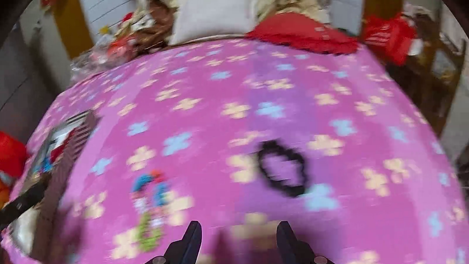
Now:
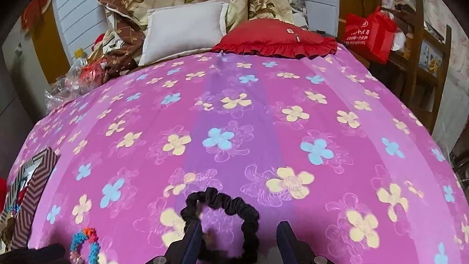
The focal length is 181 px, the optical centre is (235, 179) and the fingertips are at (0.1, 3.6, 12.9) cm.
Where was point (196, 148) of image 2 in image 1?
[253, 114]
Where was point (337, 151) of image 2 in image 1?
[357, 129]
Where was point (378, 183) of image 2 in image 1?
[385, 156]
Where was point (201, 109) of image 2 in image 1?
[251, 86]
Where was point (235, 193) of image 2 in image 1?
[291, 146]
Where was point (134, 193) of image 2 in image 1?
[204, 144]
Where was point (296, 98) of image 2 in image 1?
[325, 87]
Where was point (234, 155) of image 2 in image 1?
[286, 122]
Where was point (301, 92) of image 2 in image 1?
[329, 83]
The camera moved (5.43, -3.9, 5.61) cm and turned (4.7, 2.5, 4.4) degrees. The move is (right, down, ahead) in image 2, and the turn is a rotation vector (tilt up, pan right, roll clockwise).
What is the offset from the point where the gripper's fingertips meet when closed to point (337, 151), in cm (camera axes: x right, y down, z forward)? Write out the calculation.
In image 1: (357, 129)
Lens distortion: too large to triangulate
Estimated depth: about 18.2 cm
Right of the camera: about 11.6 cm
Down from the camera: about -3.3 cm
Offset = (right, down, depth) - fingertips = (11.6, -3.3, 18.2) - (0.1, 3.6, 12.9) = (11.5, -6.9, 5.3) cm
Between the fingers? no
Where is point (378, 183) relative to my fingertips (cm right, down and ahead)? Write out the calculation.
In image 1: (385, 156)
Lens distortion: too large to triangulate
Estimated depth: about 15.1 cm
Right of the camera: about 15.4 cm
Down from the camera: about 0.4 cm
Offset = (right, down, depth) - fingertips = (15.4, 0.4, 15.1) - (0.1, 3.6, 12.9) = (15.3, -3.2, 2.2) cm
Between the fingers? no
